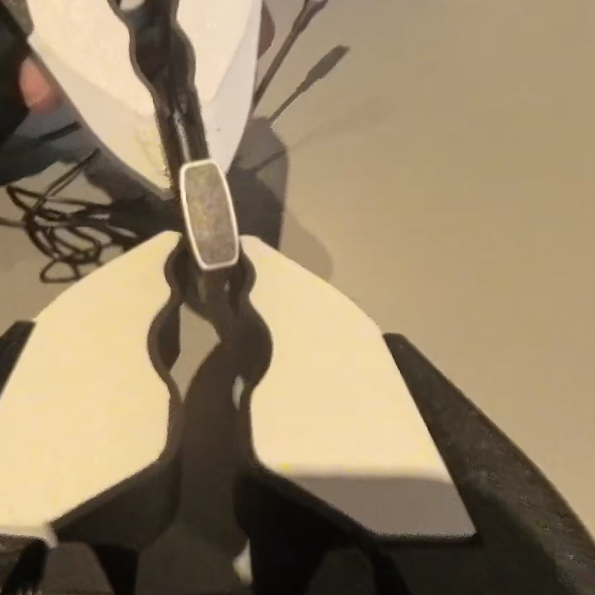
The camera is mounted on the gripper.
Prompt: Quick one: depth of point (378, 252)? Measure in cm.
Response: 23 centimeters

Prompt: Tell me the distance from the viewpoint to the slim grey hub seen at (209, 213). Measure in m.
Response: 0.12 meters

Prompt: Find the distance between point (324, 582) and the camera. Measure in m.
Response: 0.06 meters

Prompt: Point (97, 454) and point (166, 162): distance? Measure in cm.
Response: 8 centimeters

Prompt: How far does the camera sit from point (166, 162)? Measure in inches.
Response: 5 inches

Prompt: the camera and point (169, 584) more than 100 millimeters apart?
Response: yes

